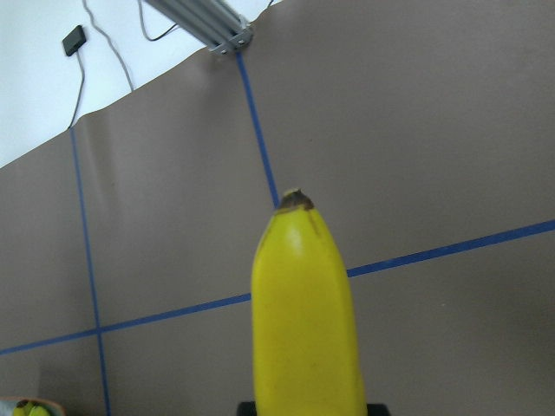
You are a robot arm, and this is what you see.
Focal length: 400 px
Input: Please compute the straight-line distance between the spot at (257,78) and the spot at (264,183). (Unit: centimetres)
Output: 16.0 centimetres
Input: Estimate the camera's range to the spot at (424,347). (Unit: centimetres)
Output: 45.6 centimetres
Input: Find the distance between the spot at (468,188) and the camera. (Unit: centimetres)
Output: 45.1 centimetres
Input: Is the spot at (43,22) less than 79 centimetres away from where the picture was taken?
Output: no
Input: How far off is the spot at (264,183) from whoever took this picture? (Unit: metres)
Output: 0.575 metres
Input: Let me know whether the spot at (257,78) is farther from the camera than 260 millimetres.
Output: yes
